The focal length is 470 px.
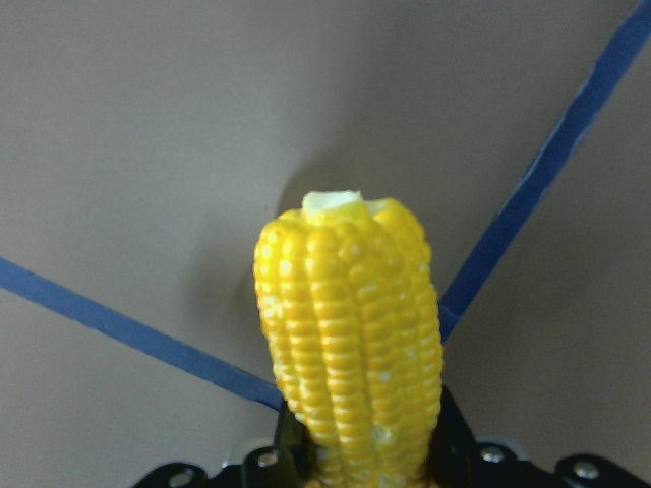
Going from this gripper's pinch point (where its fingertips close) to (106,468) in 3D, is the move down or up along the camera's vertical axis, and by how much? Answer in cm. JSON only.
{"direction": "down", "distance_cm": 3.3}

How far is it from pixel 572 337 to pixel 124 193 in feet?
0.553

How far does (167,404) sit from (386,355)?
0.104 meters

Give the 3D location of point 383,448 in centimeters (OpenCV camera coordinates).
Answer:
(1.4, 5.2, 12.2)

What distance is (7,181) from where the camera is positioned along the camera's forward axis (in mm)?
160

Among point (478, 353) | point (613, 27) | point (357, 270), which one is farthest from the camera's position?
point (478, 353)

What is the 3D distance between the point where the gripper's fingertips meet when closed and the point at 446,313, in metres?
0.046

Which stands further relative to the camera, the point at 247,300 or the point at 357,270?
the point at 247,300

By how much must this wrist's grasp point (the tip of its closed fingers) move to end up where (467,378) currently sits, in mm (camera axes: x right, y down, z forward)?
(40, -7, 18)

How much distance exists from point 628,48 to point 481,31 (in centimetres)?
4.7

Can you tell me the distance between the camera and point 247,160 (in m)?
0.158

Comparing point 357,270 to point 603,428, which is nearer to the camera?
point 357,270

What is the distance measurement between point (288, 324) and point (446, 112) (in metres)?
0.087

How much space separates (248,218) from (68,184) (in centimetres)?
6.2

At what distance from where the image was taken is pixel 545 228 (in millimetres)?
163

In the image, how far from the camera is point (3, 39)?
150 millimetres

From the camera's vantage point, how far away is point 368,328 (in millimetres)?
111

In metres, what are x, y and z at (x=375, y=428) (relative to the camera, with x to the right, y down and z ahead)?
(0.012, 0.047, 0.121)

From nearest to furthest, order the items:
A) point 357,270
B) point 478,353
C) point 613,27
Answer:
point 357,270 → point 613,27 → point 478,353

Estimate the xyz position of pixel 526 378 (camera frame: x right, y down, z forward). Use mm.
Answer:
(75, 50, 179)

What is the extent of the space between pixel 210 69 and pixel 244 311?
0.272 ft

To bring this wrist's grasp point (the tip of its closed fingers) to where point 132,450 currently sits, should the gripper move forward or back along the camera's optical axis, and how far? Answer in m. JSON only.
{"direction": "forward", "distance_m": 0.026}

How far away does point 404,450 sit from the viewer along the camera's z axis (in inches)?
4.89

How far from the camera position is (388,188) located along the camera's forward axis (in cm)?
16.0

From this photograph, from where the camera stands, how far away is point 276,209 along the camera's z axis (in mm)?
162

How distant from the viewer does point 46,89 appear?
15.4cm

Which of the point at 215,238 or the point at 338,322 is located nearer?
the point at 338,322
